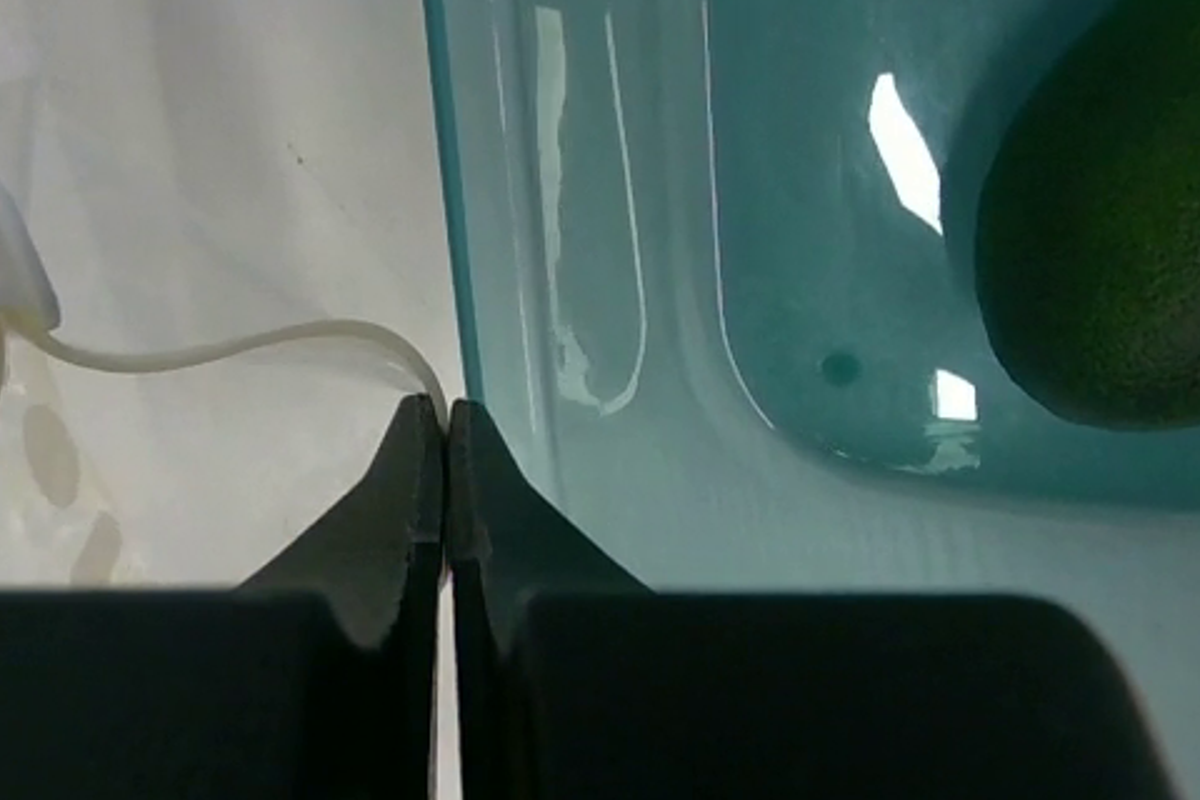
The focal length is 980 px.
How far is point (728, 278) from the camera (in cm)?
22.6
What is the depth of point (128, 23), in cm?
25.5
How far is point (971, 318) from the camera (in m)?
0.212
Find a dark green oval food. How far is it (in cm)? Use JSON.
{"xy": [1111, 223], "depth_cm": 15.2}
